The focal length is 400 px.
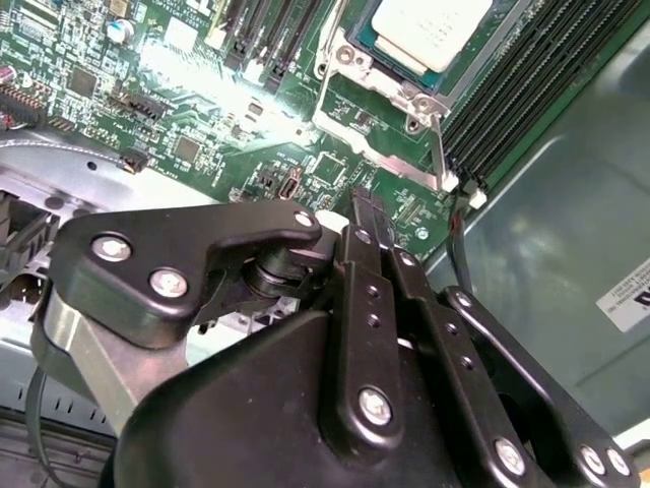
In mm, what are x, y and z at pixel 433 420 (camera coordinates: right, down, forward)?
(21, 35, 78)

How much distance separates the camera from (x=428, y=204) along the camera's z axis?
23.9 cm

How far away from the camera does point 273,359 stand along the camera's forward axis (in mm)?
72

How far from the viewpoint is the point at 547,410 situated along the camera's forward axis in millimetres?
92

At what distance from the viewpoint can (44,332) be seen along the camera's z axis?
0.251 ft

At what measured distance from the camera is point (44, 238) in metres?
0.189

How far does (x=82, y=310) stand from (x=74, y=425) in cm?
20.8

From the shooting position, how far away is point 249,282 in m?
0.110

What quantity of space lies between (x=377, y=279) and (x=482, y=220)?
15.4 cm

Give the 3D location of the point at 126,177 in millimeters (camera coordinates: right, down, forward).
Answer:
(-119, -39, 242)

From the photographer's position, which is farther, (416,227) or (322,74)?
(416,227)

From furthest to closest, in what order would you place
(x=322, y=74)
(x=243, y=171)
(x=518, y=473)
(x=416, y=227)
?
1. (x=416, y=227)
2. (x=243, y=171)
3. (x=322, y=74)
4. (x=518, y=473)

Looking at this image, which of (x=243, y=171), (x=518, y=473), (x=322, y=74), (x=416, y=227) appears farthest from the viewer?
(x=416, y=227)

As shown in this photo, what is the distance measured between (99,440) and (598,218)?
0.283 metres

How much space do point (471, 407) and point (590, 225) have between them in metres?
0.132

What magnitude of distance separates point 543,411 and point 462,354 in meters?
0.026

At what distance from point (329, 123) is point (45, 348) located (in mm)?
167

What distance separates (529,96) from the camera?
0.200 meters

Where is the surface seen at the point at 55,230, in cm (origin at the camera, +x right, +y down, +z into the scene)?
(-13.2, -0.6, 19.5)

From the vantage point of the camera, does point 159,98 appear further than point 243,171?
No

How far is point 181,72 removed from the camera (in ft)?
0.645

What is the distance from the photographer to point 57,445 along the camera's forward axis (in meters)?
0.224
